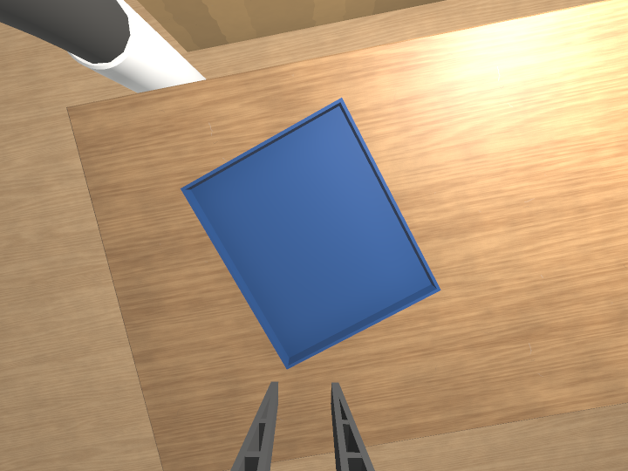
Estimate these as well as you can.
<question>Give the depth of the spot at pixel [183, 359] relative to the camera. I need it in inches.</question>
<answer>20.3</answer>
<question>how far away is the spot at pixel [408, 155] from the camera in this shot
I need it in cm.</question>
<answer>47.7</answer>
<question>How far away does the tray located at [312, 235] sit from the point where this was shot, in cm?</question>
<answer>48.8</answer>
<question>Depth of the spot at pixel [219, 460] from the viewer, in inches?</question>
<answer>21.1</answer>
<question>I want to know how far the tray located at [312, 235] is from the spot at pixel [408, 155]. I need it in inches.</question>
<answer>6.2</answer>
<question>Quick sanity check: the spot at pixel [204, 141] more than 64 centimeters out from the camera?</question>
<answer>nope</answer>
